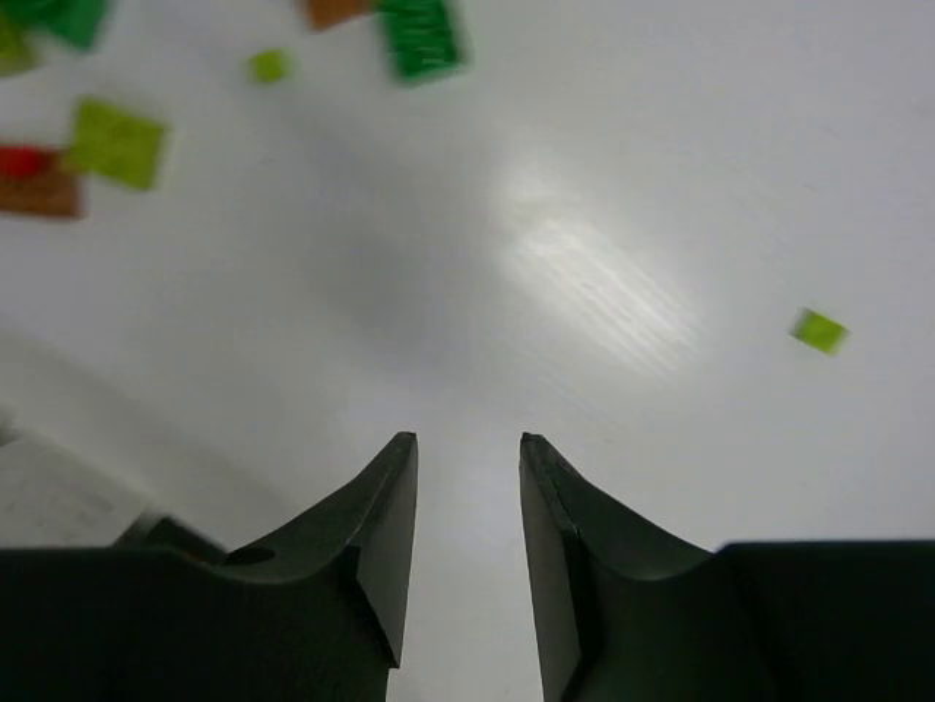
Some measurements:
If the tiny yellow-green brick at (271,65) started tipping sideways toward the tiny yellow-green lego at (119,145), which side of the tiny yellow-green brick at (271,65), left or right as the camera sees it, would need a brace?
left
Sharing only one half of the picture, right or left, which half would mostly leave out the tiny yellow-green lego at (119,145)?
right
